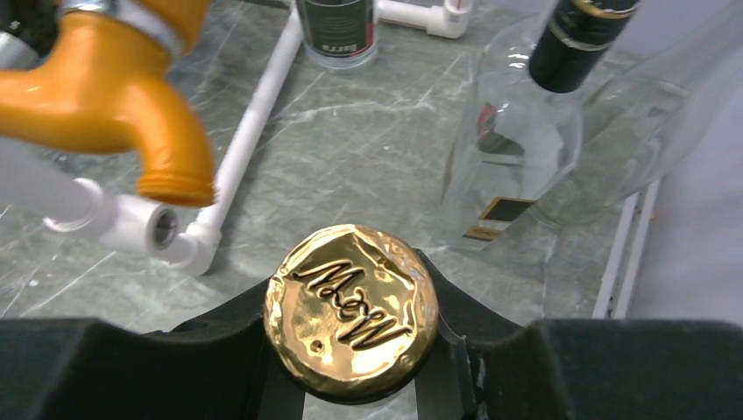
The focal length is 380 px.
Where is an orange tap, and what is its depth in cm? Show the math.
Location: (94, 104)
Opposite edges: (99, 153), (150, 37)
Size in the image = sqrt((150 - 99)^2 + (153 - 37)^2) = 127 px
Actual size ≈ 3.6 cm
Depth = focal length * actual size / size in the image = 380 * 3.6 / 127 = 10.8 cm
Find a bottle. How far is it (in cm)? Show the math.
Location: (514, 153)
Opposite edges: (470, 94), (581, 137)
Size in the image = sqrt((581 - 470)^2 + (137 - 94)^2) = 119 px
Actual size ≈ 7.0 cm
Depth = focal length * actual size / size in the image = 380 * 7.0 / 119 = 22.4 cm
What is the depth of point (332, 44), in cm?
42.6
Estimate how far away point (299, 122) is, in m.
0.449
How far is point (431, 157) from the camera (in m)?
0.433
